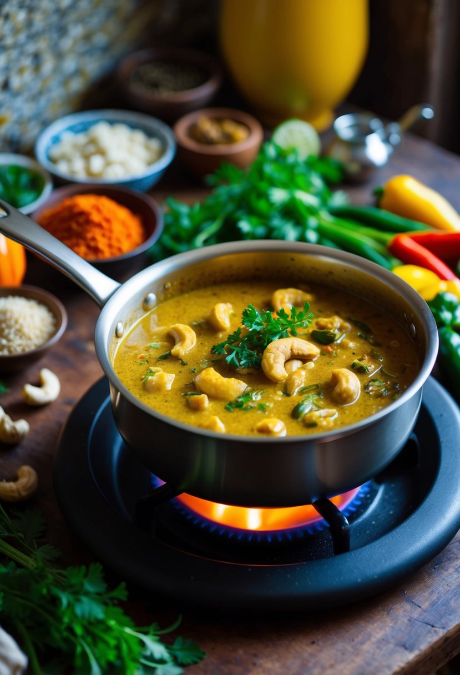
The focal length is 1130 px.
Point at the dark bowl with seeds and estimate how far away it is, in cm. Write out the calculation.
Location: (168, 81)
Opposite edges: (118, 81), (221, 80)
Apparent size = √((221 − 118)² + (81 − 80)²) = 103 px
Physical size ≈ 9.4 cm
Depth = focal length × physical size / apparent size = 1130 × 9.4 / 103 = 103.1 cm
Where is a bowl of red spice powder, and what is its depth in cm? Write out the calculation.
Location: (103, 225)
Opposite edges: (41, 205), (154, 241)
Apparent size = √((154 − 41)² + (241 − 205)²) = 119 px
Physical size ≈ 8.9 cm
Depth = focal length × physical size / apparent size = 1130 × 8.9 / 119 = 84.5 cm
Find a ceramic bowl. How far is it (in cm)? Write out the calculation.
Location: (112, 119)
Opposite edges: (36, 141), (175, 149)
Apparent size = √((175 − 36)² + (149 − 141)²) = 139 px
Physical size ≈ 11.9 cm
Depth = focal length × physical size / apparent size = 1130 × 11.9 / 139 = 96.7 cm
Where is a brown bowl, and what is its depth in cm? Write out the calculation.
Location: (131, 203)
Opposite edges: (62, 187), (150, 246)
Apparent size = √((150 − 62)² + (246 − 187)²) = 106 px
Physical size ≈ 8.2 cm
Depth = focal length × physical size / apparent size = 1130 × 8.2 / 106 = 87.4 cm
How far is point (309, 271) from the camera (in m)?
0.72
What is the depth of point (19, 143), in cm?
98.4
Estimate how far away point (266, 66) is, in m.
0.99
